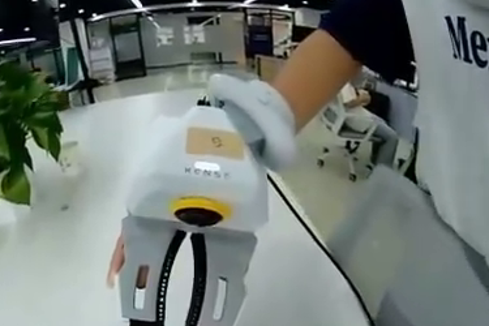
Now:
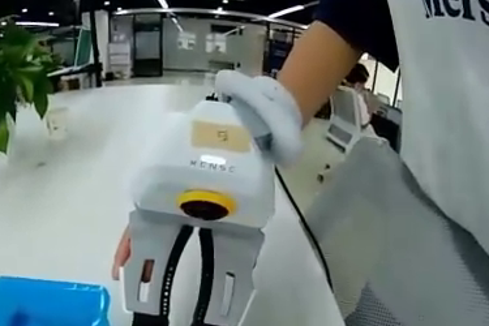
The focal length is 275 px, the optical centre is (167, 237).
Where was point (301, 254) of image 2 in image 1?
[333, 278]
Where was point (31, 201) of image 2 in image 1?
[71, 254]
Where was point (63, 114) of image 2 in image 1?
[73, 149]
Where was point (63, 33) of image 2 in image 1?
[41, 46]
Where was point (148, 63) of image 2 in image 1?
[130, 64]
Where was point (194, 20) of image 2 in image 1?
[170, 15]
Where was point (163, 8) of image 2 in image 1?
[138, 8]
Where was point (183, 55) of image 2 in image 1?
[163, 51]
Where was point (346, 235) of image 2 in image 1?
[368, 254]
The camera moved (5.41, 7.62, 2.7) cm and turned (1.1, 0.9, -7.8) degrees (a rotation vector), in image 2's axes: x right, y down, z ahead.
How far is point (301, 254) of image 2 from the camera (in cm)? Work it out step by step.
Same point in image 1: (333, 278)
Lens distortion: too large to triangulate
Depth ≈ 32.3 cm
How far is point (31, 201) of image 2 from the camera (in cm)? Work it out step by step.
Same point in image 1: (71, 254)
Lens distortion: too large to triangulate
Depth ≈ 42.6 cm
